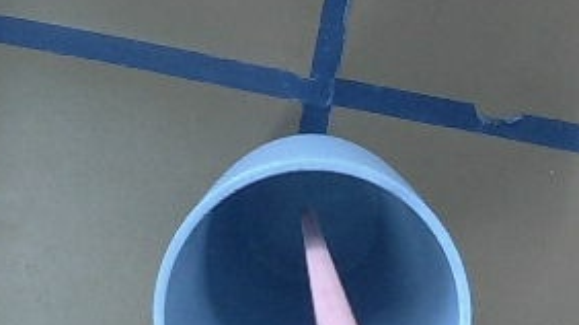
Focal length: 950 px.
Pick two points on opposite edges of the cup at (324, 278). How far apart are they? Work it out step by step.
Real size ≈ 7.7 cm
Endpoints: (154, 309), (459, 255)
Size in the image = sqrt((459 - 154)^2 + (309 - 255)^2) = 310 px
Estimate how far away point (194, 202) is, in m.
0.343
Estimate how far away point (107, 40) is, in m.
0.340
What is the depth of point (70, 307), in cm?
34.8
